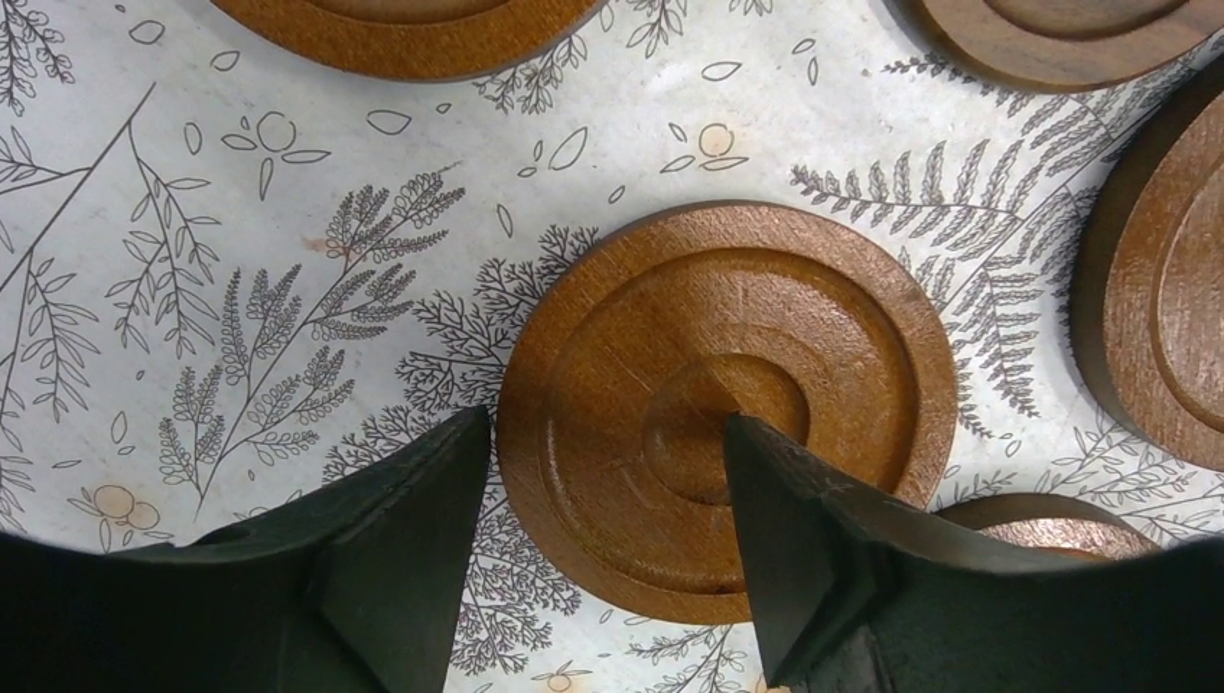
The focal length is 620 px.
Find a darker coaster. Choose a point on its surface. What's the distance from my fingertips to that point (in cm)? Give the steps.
Where the fingertips would meet: at (605, 431), depth: about 14.9 cm
Darker coaster: at (736, 309), depth: about 14.0 cm
Ahead = object depth - fingertip depth = 14.0 - 14.9 = -0.9 cm
Right of the fingertips: about 3.0 cm
Down from the fingertips: about -2.8 cm
Total distance = sqrt(ahead^2 + right^2 + down^2) = sqrt((-0.9)^2 + 3.0^2 + (-2.8)^2) = 4.2 cm
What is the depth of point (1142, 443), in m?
0.165
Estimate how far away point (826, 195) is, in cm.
14.0
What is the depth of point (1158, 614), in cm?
3.9
